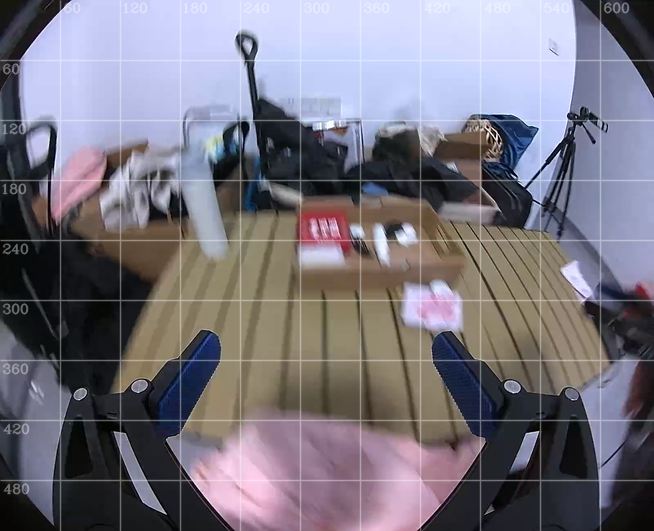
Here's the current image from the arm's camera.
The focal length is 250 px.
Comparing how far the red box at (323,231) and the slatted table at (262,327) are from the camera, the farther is the red box.
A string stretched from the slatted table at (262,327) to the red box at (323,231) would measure 9.2 in.
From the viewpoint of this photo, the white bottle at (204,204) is 16.4 in away.
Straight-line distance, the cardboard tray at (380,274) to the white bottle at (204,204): 13.2 in.
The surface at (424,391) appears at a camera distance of 11.9 in.
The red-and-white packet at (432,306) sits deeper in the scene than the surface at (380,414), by 4.1 in.
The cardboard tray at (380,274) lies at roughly 16.1 in from the camera.
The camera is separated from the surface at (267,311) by 16.1 in.
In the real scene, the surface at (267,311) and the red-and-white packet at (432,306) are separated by 10.9 in, point to point.
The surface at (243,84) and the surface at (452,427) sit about 48.4 in from each other.
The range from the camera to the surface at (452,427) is 10.1 in.
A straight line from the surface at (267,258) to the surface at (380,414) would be 14.2 in long.
